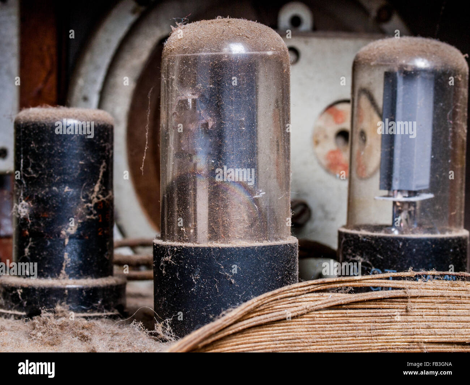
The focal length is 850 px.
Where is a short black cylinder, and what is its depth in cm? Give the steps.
Position in the image: (64, 192)
Opposite edges: (61, 107), (68, 277)
Size in pixels = √((68 - 61)² + (277 - 107)²) = 170 px
Actual size ≈ 4.2 cm
Distance from the camera = focal length × actual size / size in pixels = 850 × 4.2 / 170 = 21.0 cm
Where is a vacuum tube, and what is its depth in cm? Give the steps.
Position in the image: (222, 170)
Opposite edges: (214, 316), (231, 20)
Size in pixels = √((231 - 214)² + (316 - 20)²) = 296 px
Actual size ≈ 6.7 cm
Distance from the camera = focal length × actual size / size in pixels = 850 × 6.7 / 296 = 19.2 cm
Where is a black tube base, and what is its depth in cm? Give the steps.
Position in the image: (216, 278)
Opposite edges: (154, 294), (297, 258)
Size in pixels = √((297 - 154)² + (294 - 258)²) = 147 px
Actual size ≈ 3.3 cm
Distance from the camera = focal length × actual size / size in pixels = 850 × 3.3 / 147 = 19.1 cm
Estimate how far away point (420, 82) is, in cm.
23.3
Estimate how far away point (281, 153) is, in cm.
20.2
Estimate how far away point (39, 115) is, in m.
0.213
